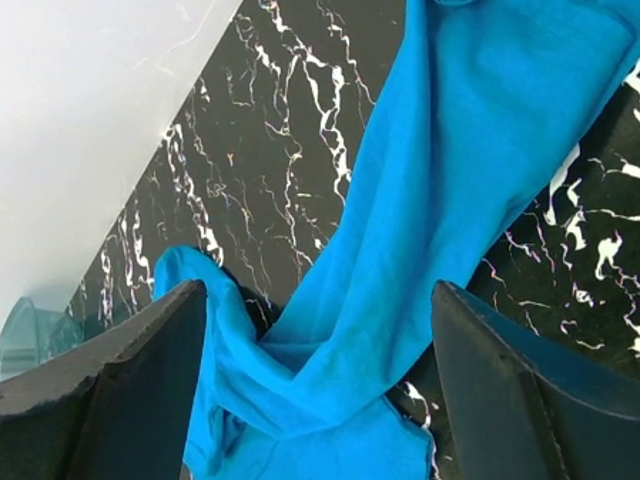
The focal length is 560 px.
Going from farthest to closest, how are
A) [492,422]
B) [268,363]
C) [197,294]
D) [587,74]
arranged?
[268,363], [587,74], [197,294], [492,422]

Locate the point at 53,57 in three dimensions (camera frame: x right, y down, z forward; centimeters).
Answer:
(-25.9, -17.8, 53.5)

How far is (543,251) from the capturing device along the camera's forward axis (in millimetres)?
294

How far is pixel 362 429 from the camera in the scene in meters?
0.379

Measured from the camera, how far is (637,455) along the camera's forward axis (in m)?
0.053

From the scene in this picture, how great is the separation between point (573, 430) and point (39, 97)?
2.021ft

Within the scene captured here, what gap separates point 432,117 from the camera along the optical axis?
12.26 inches

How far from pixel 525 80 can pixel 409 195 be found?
8.5 centimetres

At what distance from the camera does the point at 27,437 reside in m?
0.061

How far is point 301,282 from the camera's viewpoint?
0.449 metres

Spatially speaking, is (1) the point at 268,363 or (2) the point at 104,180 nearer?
(1) the point at 268,363

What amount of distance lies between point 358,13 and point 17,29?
315mm

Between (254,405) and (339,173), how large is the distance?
0.598ft

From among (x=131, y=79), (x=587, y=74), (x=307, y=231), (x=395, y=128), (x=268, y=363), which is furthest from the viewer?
(x=131, y=79)

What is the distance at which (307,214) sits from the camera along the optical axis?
0.449m

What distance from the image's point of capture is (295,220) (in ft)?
1.510

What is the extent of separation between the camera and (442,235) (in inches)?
12.53

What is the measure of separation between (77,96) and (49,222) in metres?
0.217

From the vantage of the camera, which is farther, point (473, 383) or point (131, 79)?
point (131, 79)

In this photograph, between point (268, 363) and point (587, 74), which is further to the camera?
point (268, 363)

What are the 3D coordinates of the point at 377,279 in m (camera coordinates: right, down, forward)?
(0.033, 0.023, 0.324)

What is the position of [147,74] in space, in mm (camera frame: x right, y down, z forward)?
(-184, -177, 591)

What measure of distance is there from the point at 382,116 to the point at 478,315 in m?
0.265
